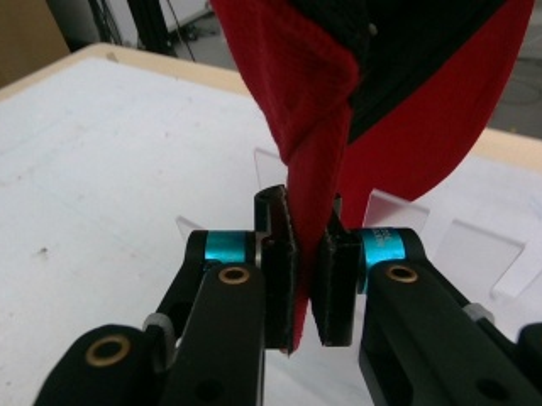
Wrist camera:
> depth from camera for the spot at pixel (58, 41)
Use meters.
1.678 m
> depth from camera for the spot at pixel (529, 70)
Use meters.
1.607 m
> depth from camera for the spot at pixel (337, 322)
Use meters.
0.087 m
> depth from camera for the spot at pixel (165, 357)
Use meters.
0.062 m
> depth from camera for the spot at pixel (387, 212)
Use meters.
0.180 m
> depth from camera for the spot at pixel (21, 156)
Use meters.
0.364 m
